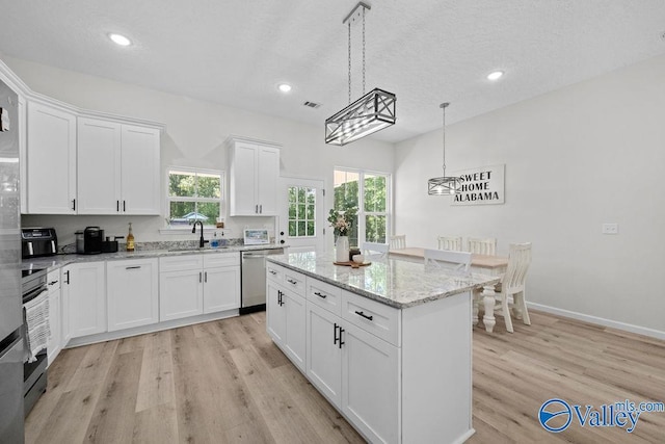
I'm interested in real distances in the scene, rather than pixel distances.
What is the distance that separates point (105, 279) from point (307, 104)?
11.1 ft

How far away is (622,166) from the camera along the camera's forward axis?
10.6 ft

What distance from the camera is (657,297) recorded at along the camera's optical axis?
3.00m

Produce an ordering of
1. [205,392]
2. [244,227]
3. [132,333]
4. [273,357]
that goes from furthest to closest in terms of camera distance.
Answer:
[244,227] → [132,333] → [273,357] → [205,392]

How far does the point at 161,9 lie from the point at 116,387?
3079 millimetres

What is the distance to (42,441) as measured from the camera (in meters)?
1.63

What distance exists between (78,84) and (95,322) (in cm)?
278

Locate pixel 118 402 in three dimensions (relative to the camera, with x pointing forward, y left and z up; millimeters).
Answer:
(1991, 1542, -1305)

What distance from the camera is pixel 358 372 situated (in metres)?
1.60

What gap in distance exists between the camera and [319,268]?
220 cm

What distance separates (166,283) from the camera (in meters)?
3.25

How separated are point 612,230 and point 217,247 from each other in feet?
16.2

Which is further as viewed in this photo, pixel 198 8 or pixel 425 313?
pixel 198 8

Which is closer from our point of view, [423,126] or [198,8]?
[198,8]

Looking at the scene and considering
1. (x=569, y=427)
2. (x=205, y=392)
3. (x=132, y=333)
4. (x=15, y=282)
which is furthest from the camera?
(x=132, y=333)

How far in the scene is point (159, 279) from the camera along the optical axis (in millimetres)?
3205

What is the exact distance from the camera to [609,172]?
3.32 meters

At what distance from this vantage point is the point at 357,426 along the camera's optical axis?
1.63 metres

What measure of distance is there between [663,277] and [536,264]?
117 centimetres

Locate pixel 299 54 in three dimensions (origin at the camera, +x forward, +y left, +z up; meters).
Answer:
(2.91, 0.35, 1.77)

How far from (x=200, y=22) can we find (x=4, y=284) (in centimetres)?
240

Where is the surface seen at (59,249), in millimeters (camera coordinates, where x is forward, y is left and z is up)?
(3141, 3106, -308)
